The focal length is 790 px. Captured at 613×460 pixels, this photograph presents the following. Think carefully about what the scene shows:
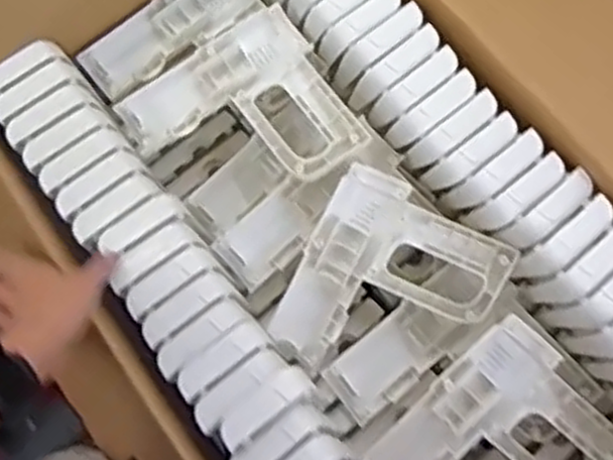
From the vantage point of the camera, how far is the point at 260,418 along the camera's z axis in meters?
0.711

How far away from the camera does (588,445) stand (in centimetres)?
78.7

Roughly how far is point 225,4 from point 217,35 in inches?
1.47

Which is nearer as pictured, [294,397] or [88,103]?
[294,397]

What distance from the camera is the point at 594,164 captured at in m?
0.747

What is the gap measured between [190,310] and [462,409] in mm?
274

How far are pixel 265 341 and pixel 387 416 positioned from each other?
0.503ft

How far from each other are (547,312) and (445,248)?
11.4 cm

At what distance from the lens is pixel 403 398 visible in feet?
2.614

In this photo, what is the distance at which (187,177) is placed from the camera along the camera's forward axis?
915 mm

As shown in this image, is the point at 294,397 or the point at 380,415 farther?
the point at 380,415

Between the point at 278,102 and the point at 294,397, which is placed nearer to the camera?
the point at 294,397

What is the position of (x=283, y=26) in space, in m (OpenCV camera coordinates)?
(-0.024, -0.220, 0.839)

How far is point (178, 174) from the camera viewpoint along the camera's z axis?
912 mm

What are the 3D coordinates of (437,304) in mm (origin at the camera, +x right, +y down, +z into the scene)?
(129, 71, 796)

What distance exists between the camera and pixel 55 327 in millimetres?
662

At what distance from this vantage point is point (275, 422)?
709 mm

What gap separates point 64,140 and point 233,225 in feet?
0.623

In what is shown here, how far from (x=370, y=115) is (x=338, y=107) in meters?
0.036

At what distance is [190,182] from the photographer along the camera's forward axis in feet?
3.009

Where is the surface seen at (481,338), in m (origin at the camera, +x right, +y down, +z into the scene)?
(0.168, 0.101, 0.777)
